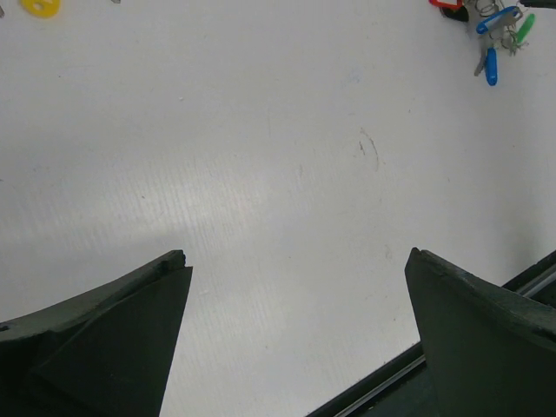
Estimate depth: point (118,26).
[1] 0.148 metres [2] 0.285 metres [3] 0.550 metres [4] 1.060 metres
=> [2]
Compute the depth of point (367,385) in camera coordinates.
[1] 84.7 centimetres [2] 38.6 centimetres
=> [2]
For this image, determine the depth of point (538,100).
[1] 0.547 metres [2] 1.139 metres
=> [1]
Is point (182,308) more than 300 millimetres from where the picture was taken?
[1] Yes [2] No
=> [2]
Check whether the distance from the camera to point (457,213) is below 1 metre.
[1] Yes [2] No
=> [1]
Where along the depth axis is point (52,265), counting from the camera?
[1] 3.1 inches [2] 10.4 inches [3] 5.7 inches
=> [2]
